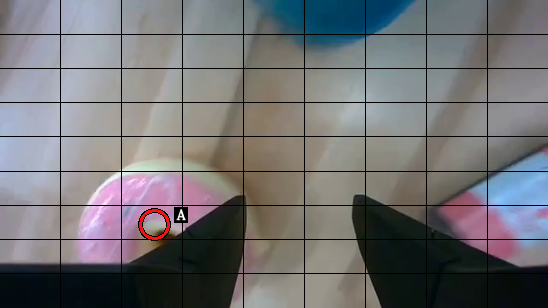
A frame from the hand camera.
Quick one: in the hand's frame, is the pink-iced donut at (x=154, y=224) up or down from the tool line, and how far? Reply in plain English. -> Nudge it 1.7 cm down.
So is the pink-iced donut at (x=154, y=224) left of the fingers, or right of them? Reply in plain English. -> I'd say left.
